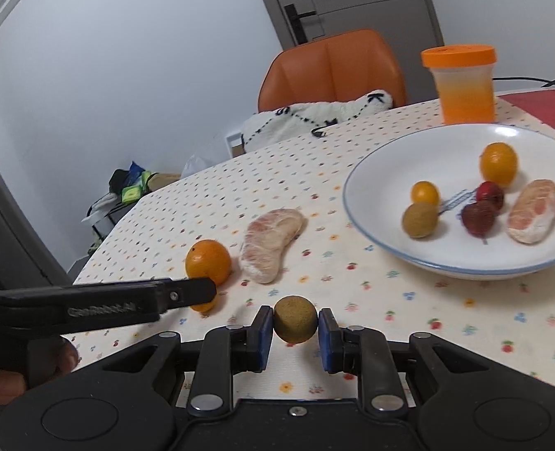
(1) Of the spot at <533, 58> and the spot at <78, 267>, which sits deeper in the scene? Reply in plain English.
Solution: Depth comparison of the spot at <533, 58> and the spot at <78, 267>: the farther is the spot at <78, 267>.
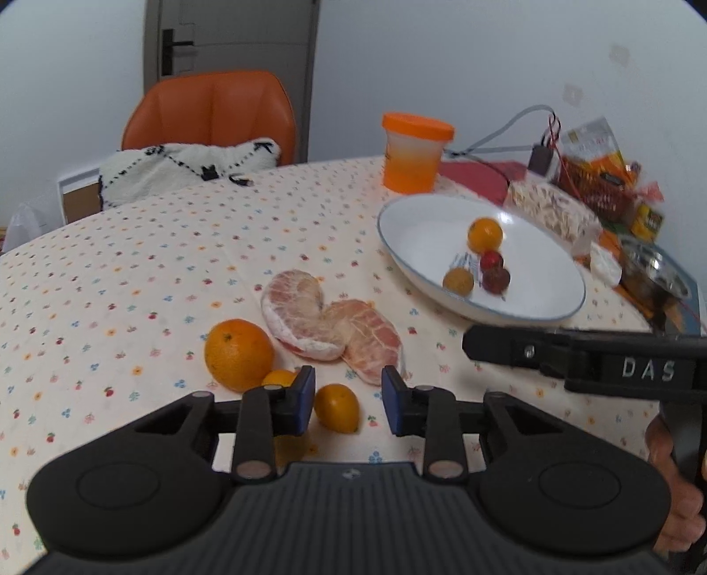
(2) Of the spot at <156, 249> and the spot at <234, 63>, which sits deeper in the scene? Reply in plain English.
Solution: Depth comparison of the spot at <156, 249> and the spot at <234, 63>: the farther is the spot at <234, 63>.
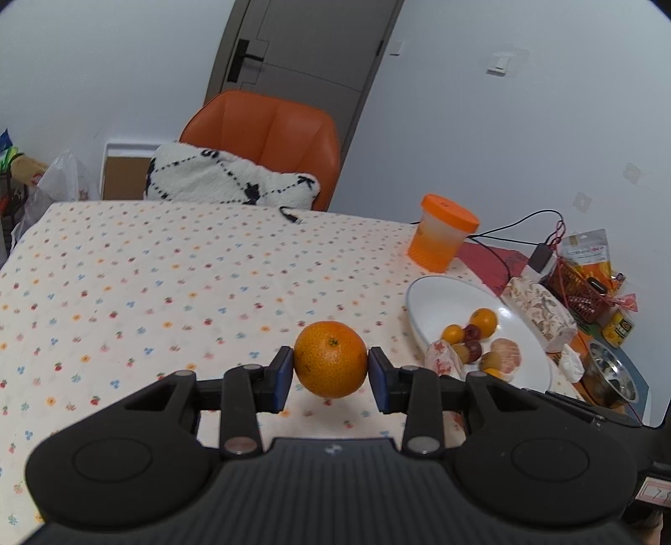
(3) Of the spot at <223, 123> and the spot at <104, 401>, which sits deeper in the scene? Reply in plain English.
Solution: Depth comparison of the spot at <223, 123> and the spot at <104, 401>: the farther is the spot at <223, 123>.
